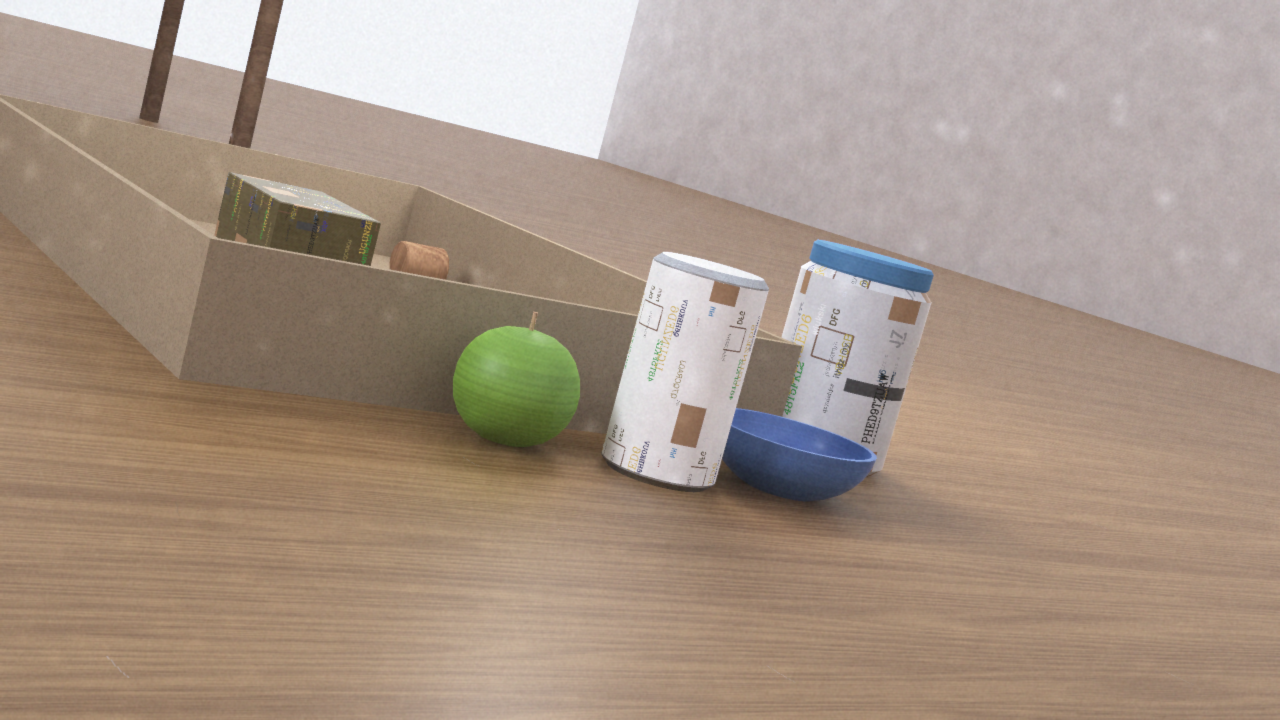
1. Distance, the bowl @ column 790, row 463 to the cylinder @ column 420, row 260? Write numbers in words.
Twenty-two inches
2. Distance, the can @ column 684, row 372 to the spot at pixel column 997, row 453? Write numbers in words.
Twenty-two inches
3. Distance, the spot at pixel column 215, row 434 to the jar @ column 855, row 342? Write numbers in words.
Eighteen inches
